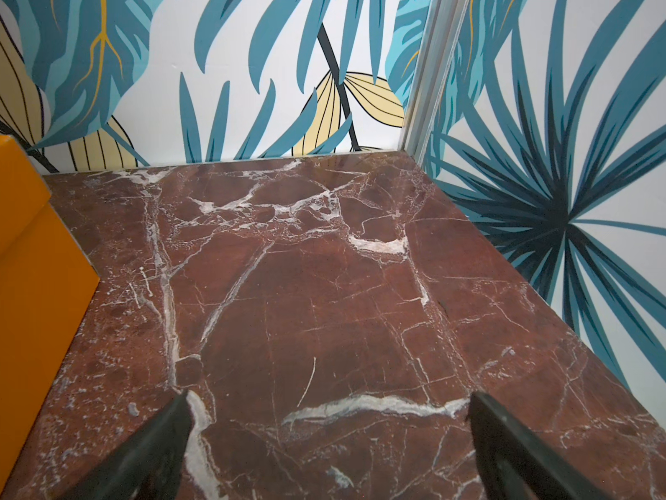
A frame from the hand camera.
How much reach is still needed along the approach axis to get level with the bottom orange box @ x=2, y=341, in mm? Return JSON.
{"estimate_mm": 52}
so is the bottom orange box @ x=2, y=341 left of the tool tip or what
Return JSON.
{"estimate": true}
